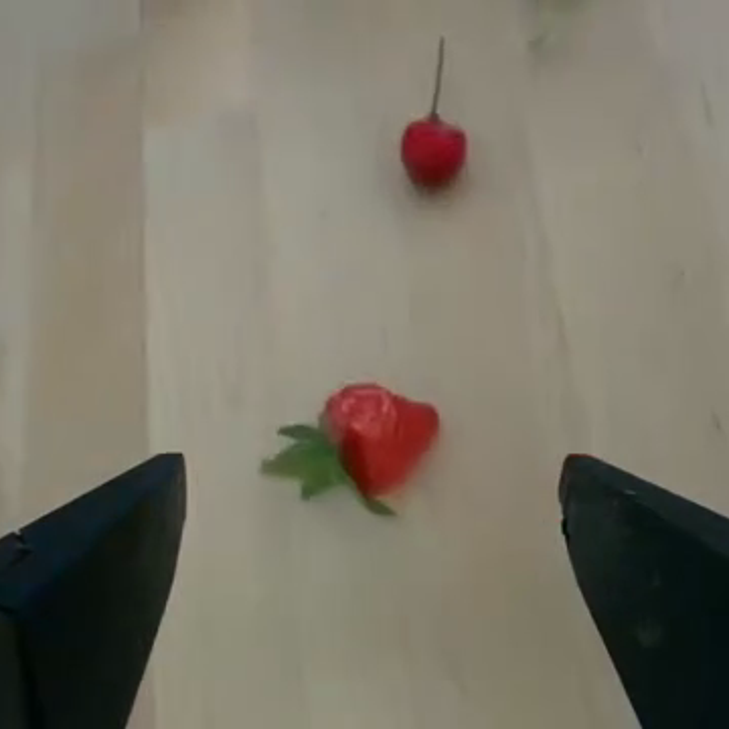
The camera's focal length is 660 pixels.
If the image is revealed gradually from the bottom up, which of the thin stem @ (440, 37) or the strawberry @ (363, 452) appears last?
the thin stem
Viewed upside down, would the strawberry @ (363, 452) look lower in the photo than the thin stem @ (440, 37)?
no
